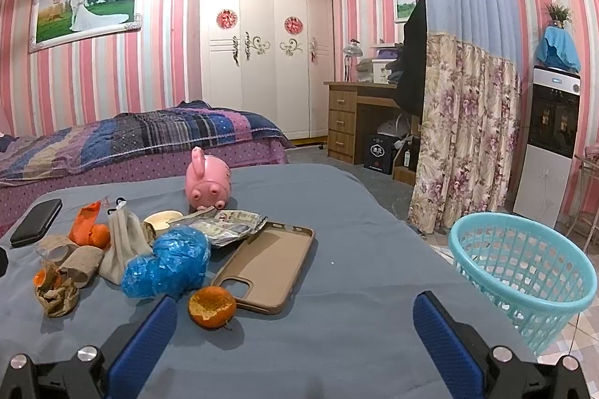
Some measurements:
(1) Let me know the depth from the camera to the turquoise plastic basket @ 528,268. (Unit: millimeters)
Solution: Approximately 371 millimeters.
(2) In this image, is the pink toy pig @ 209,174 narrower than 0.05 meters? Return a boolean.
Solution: false
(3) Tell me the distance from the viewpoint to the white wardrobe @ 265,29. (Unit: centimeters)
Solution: Depth: 250.2 centimeters.
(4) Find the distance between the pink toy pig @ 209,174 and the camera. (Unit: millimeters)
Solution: I'd say 412 millimeters.
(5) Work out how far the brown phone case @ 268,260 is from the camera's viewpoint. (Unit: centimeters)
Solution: 31.5 centimeters or so.
